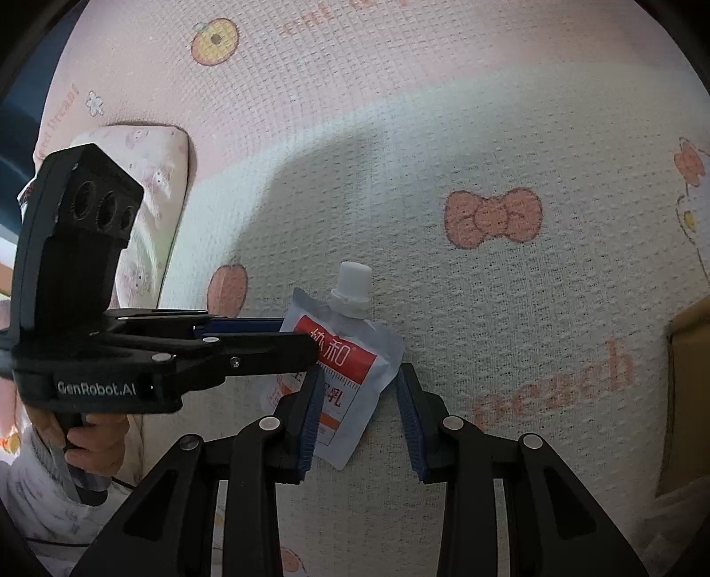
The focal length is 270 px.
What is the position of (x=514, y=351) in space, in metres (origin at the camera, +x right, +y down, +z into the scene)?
(0.064, 0.022, 0.095)

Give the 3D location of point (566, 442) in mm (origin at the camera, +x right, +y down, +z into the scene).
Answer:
(86, 59, 75)

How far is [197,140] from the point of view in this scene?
0.220 m

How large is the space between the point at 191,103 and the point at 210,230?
0.169m

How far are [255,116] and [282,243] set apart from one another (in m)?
0.150

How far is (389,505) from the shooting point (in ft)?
0.332

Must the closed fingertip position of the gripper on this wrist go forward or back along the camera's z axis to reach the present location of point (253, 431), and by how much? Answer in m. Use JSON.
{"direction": "back", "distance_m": 0.059}

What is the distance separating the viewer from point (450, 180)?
12.1 cm

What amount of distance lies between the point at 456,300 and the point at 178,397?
114 millimetres

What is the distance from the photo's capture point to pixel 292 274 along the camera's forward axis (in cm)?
14.6

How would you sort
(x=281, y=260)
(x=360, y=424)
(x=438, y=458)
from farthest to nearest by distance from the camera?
(x=281, y=260), (x=360, y=424), (x=438, y=458)

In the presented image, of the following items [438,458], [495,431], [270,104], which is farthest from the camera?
[270,104]

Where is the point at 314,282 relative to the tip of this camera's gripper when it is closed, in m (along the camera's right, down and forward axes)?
(-0.022, -0.044, 0.010)

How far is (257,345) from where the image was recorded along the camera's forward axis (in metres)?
0.105

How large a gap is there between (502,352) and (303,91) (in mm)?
240

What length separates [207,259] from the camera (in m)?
0.187

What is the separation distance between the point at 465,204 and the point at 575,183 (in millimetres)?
61

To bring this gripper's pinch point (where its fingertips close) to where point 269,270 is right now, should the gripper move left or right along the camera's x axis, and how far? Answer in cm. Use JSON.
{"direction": "left", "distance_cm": 5.2}

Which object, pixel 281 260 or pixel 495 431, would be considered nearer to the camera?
pixel 495 431

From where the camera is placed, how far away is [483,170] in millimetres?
115

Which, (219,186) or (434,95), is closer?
(434,95)

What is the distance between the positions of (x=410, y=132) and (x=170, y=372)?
0.164m

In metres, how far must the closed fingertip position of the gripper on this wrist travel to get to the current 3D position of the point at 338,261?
0.056

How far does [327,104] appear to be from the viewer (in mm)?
170

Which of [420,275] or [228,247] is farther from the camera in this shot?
[228,247]

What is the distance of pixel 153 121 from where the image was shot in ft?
0.682

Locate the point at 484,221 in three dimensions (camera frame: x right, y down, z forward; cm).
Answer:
(5.8, -3.5, 11.1)
